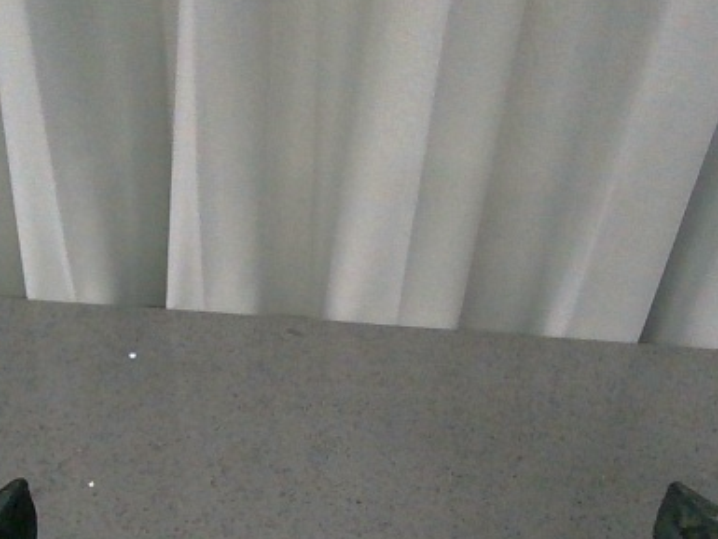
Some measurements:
the spot at (40, 114) distance from viewpoint (centimetres): 56.5
the spot at (351, 461) distance from viewpoint (centimetres): 50.3
the spot at (331, 526) distance from viewpoint (centimetres): 44.4
the spot at (519, 241) distance from viewpoint (centimetres): 68.0
the spot at (603, 394) distance from viewpoint (centimetres): 61.2
the spot at (491, 168) distance from viewpoint (centimetres): 63.2
estimated depth of the spot at (580, 133) (centimetres): 63.3
distance the spot at (603, 394) to the spot at (331, 526) (centimetres): 27.5
